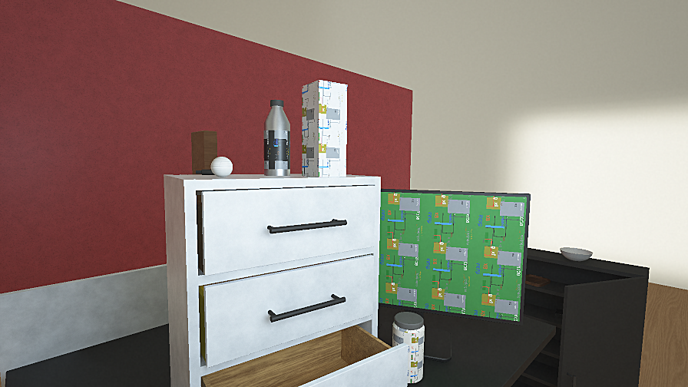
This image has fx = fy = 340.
Give me the depth of the jar @ [414, 337].
(A) 80.6 cm
(B) 41.2 cm
A

Is point [169, 223] further away from the camera than the monitor @ [452, 258]?
(A) Yes
(B) No
B

Find the distance between the jar @ [414, 337] and the bottle @ [276, 141].
(A) 34.4 cm
(B) 56.2 cm
B

Between the bottle @ [276, 141] and the ball @ [221, 167], which is further from where the shot was taken?
(A) the ball
(B) the bottle
B

Find the depth of point [24, 350].
(A) 127.4 cm
(B) 87.2 cm
(C) 59.7 cm
B

Point [315, 341] vs point [266, 331]: is the first one nearer the camera?
(A) No
(B) Yes
A

So how far away from us is point [327, 338] in this picture?
(A) 86.1 cm
(B) 185.7 cm
(C) 400.5 cm
A

